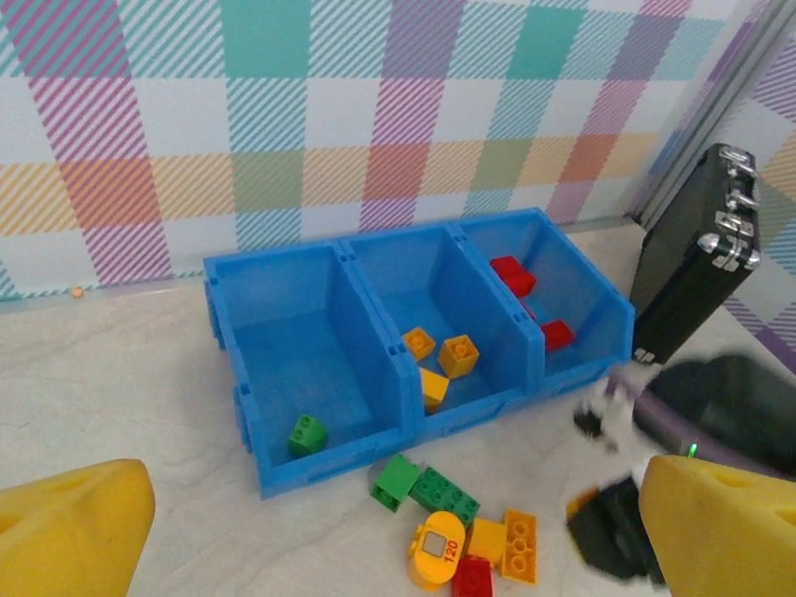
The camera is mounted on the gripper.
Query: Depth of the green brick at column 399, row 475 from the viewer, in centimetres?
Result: 47.6 cm
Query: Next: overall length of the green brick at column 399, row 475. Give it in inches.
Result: 2.0 in
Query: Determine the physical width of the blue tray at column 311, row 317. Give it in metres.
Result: 0.246 m
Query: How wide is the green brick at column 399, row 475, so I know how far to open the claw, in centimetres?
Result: 2.9 cm
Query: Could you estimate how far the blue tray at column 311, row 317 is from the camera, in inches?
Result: 24.6 in
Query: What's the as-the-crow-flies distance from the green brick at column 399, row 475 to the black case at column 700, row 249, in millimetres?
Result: 411 mm
